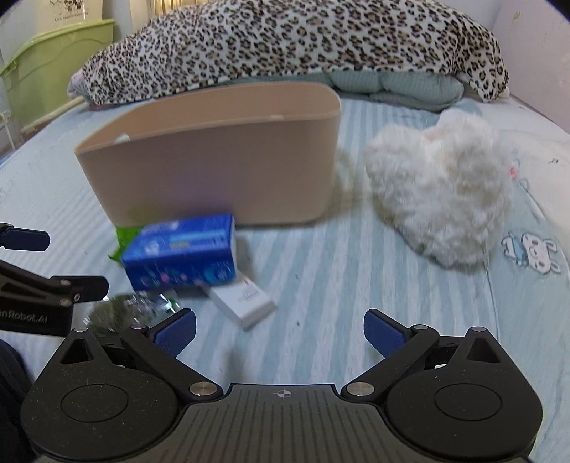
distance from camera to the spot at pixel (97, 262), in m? ~0.248 m.
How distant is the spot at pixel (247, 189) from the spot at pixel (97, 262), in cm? ~19.2 cm.
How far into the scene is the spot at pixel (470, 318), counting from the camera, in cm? ~19.1 cm.
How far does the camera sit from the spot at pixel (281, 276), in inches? ~9.3 in.
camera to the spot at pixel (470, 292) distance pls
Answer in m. ~0.211 m.
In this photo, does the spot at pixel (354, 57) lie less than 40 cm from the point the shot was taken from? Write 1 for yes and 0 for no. 0
